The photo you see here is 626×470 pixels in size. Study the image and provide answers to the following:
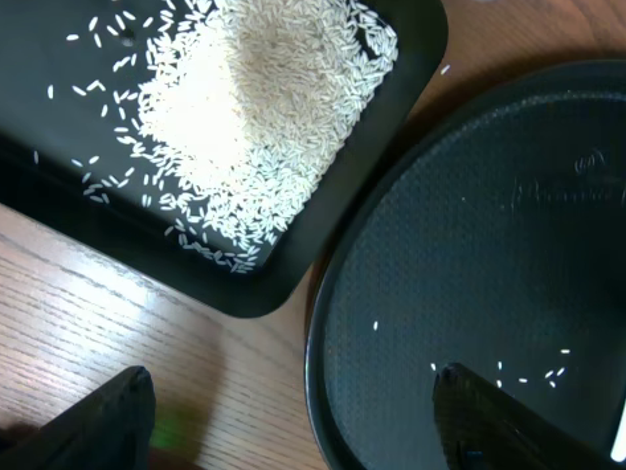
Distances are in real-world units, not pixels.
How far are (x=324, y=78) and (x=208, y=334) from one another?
0.168 meters

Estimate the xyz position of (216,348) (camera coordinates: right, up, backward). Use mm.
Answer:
(-62, -73, -272)

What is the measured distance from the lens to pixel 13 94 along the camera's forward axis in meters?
0.208

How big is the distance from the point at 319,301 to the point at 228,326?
0.198 ft

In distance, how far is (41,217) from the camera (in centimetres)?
19.7

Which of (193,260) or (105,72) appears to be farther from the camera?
(193,260)

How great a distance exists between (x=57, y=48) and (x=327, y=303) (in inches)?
8.02

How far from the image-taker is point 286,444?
30.5cm

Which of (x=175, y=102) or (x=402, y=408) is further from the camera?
(x=402, y=408)

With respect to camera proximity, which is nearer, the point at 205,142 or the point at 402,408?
the point at 205,142

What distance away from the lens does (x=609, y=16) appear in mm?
267

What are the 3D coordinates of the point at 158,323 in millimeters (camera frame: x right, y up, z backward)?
(-95, -54, -259)

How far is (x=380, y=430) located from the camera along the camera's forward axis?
31.1 centimetres

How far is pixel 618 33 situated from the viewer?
10.71 inches

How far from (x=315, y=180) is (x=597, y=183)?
0.193 metres

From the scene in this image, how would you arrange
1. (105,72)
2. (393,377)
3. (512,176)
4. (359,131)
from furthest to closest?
(393,377) → (512,176) → (359,131) → (105,72)

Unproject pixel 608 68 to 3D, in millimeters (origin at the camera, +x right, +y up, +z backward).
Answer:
(176, 100, -262)

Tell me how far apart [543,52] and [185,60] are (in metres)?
0.212

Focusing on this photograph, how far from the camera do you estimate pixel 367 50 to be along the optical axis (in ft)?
0.781

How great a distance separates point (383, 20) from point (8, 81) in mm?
197

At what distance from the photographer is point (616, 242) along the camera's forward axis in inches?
12.18

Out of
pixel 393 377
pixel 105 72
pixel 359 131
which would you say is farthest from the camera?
pixel 393 377

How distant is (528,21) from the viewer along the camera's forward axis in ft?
0.845
